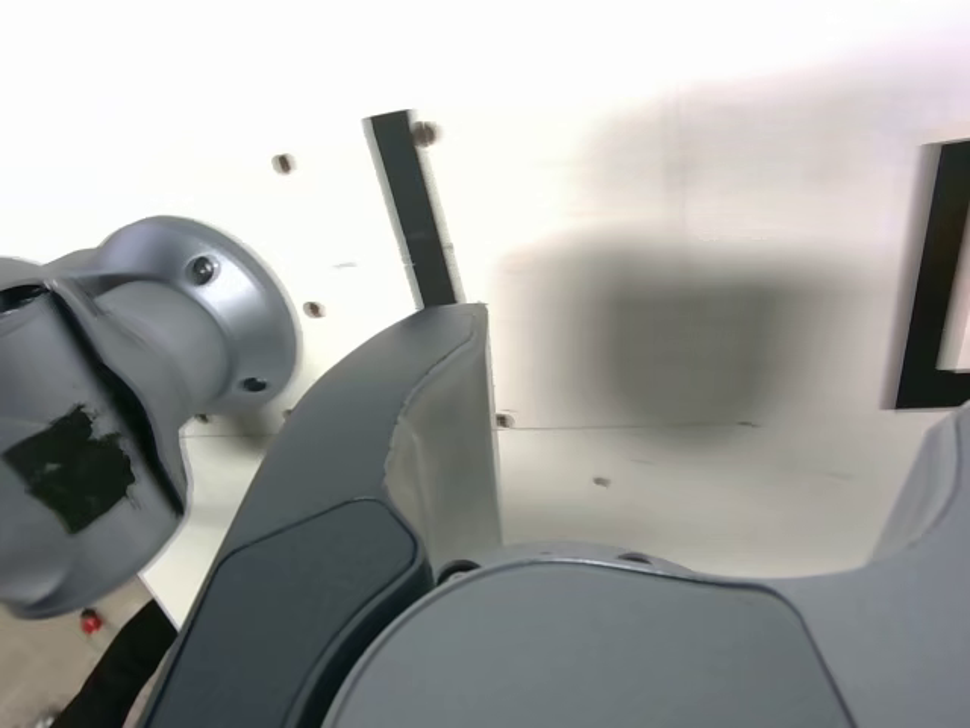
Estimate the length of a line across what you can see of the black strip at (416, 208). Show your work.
Real span ~ 1.6 cm
Opposite edges: (396, 214), (431, 205)
Span in the image = sqrt((431 - 396)**2 + (214 - 205)**2) = 36 px
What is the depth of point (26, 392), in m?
0.190
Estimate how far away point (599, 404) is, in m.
0.272
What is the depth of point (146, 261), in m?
0.260
